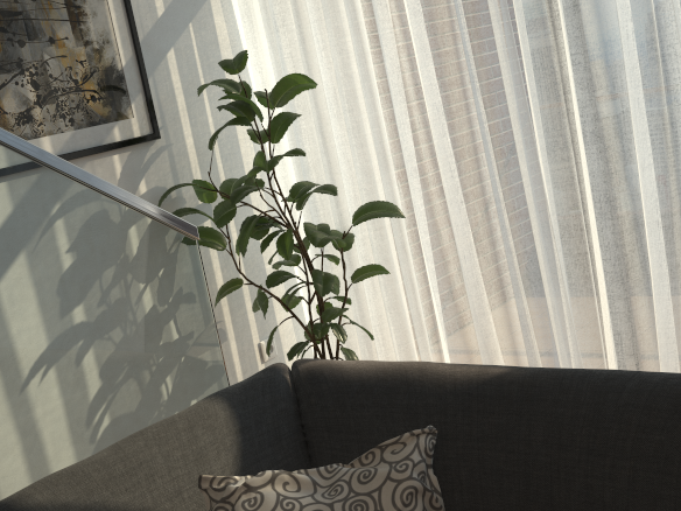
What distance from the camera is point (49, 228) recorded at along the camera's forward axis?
1.93 metres

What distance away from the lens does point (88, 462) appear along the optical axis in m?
1.74

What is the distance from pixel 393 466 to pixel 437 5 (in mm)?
2115

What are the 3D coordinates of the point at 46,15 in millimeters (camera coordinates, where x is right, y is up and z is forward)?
(-958, 781, 3277)

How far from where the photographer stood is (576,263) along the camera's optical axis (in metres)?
3.33

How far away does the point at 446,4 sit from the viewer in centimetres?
346

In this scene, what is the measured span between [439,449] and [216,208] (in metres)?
1.90

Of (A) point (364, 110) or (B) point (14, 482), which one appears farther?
(A) point (364, 110)

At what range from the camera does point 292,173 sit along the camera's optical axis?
13.1 ft

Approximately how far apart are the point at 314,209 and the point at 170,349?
177cm

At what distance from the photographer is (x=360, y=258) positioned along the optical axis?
3.82 meters

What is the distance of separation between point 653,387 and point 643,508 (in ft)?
0.65

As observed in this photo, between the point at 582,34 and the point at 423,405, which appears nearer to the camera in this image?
the point at 423,405

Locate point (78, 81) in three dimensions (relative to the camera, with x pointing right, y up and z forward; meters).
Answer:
(-0.87, 0.58, 3.37)

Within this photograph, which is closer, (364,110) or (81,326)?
(81,326)

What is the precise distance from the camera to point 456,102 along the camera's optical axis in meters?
3.49

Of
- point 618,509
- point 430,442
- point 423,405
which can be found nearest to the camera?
point 618,509

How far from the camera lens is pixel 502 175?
11.3 ft

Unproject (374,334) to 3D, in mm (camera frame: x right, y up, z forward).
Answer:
(124, -290, 3868)

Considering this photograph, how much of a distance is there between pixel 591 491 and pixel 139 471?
28.4 inches

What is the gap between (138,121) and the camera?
11.7 feet

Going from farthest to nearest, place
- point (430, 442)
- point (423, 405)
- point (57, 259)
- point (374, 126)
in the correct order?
point (374, 126), point (57, 259), point (423, 405), point (430, 442)

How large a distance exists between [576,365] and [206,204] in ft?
4.67
